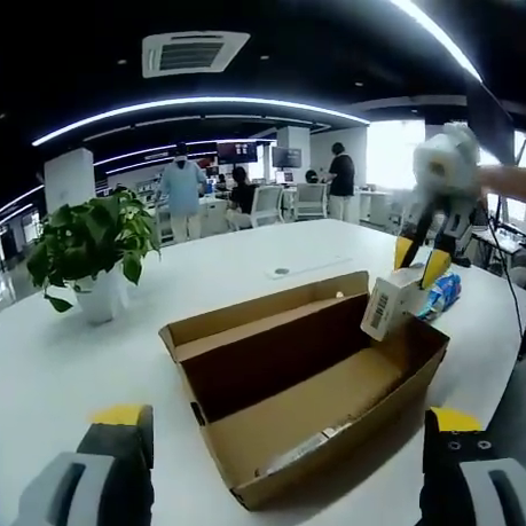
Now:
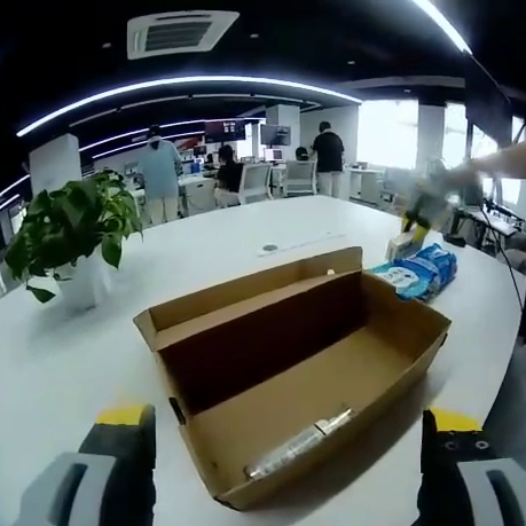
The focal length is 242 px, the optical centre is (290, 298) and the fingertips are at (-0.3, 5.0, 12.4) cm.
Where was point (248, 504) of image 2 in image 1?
[259, 502]
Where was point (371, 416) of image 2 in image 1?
[374, 425]
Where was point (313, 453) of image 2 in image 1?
[318, 453]
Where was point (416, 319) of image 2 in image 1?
[418, 337]
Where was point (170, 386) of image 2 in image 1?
[191, 393]
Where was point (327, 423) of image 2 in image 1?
[332, 431]
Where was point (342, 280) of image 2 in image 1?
[349, 302]
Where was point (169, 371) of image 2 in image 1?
[189, 380]
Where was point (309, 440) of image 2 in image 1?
[316, 444]
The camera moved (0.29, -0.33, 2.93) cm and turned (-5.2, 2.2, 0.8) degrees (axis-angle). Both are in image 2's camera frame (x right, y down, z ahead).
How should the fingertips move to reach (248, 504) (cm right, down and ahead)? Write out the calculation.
Match in image 1: (259, 502)
Lens distortion: too large to triangulate
Depth by eye ≈ 15.4 cm
Right of the camera ≈ -3.7 cm
Down from the camera ≈ 18.2 cm
From the fingertips = (right, down, depth) − fingertips = (-3.7, 18.2, 15.4) − (-0.3, 5.0, 12.4) = (-3.4, 13.2, 3.0) cm
Is that point where the fingertips would close? no
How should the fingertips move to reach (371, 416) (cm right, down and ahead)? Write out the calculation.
Match in image 1: (374, 425)
Lens distortion: too large to triangulate
Depth by eye ≈ 19.9 cm
Right of the camera ≈ 7.7 cm
Down from the camera ≈ 11.0 cm
From the fingertips = (right, down, depth) − fingertips = (7.7, 11.0, 19.9) − (-0.3, 5.0, 12.4) = (8.0, 6.0, 7.5) cm
Is that point where the fingertips would close? no
